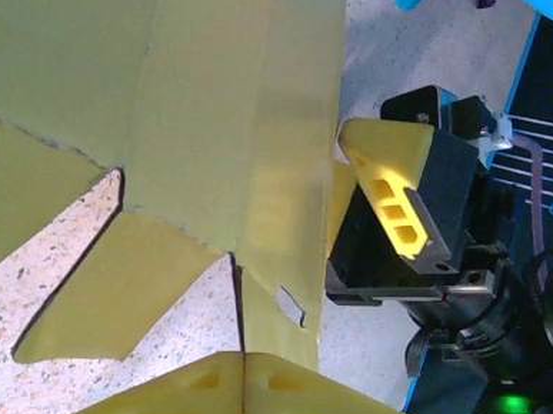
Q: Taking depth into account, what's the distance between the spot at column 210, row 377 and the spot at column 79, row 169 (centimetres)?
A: 14.1
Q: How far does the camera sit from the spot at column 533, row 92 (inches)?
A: 31.3
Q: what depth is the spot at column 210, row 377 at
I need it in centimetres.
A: 8.2
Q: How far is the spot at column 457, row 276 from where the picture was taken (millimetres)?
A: 268
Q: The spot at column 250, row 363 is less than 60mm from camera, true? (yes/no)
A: No.
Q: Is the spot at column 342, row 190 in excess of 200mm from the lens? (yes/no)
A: Yes.
